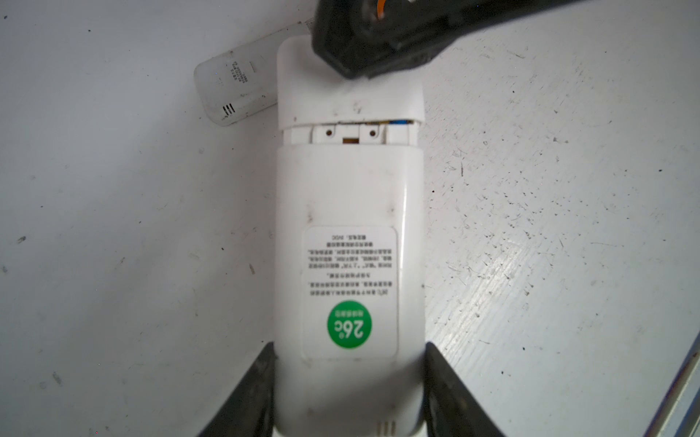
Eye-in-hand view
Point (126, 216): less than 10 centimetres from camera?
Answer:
No.
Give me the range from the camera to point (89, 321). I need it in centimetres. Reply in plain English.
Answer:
Looking through the camera, point (89, 321) is about 18.9 centimetres away.
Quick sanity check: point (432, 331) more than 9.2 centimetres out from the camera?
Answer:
Yes.
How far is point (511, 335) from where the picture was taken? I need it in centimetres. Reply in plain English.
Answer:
The camera sees point (511, 335) at a depth of 18.4 centimetres.
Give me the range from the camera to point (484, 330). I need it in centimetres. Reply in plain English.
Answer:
Point (484, 330) sits 18.5 centimetres from the camera.
